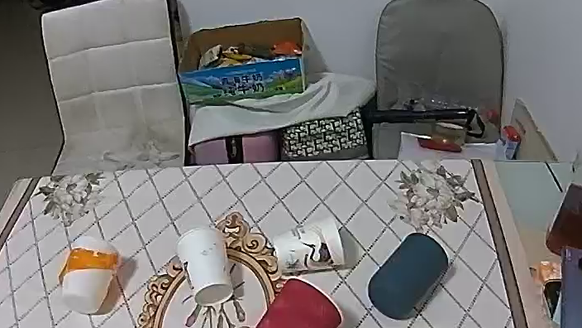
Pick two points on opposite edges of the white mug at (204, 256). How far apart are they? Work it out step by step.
Actual span ≈ 10.5 cm
Endpoints: (194, 228), (221, 302)
Apparent span = √((221 - 194)² + (302 - 228)²) = 79 px
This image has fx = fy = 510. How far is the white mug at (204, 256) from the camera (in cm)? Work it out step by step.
Depth = focal length × actual span / apparent span = 510 × 10.5 / 79 = 67.8 cm
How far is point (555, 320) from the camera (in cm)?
56.3
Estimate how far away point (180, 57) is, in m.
1.371
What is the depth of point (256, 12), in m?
1.371
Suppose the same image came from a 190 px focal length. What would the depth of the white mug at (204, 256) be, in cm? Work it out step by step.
Depth = focal length × actual span / apparent span = 190 × 10.5 / 79 = 25.3 cm
